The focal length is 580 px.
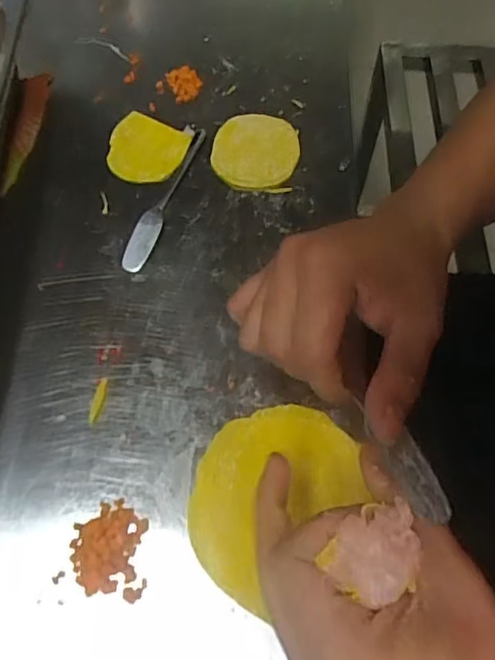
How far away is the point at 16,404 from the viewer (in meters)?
0.385

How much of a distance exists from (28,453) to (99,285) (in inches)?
4.56

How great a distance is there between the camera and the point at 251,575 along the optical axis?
0.351 m

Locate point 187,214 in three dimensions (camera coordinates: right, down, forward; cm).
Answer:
(-4.6, -9.0, 43.6)

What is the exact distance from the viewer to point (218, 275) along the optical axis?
1.373ft

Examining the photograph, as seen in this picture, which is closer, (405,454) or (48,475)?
(405,454)

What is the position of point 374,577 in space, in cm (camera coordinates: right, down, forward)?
(4.8, 9.1, 24.0)

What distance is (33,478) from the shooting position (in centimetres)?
36.5

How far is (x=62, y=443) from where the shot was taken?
0.373 metres

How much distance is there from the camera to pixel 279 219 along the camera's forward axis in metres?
0.437

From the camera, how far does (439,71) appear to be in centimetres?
83.5

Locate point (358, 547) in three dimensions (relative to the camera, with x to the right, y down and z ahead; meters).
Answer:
(0.043, 0.082, 0.245)

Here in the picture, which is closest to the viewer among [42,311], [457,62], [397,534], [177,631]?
[397,534]

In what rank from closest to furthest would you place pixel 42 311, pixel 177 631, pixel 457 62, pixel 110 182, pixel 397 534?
pixel 397 534, pixel 177 631, pixel 42 311, pixel 110 182, pixel 457 62

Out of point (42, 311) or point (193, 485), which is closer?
point (193, 485)

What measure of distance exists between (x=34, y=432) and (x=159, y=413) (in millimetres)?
77

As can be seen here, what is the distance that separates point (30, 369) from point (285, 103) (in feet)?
0.977

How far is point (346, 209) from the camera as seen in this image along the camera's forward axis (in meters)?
0.443

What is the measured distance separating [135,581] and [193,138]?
1.026 ft

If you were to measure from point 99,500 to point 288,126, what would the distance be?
1.027 feet

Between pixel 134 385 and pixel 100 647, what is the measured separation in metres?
0.136

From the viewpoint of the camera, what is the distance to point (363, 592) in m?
0.239
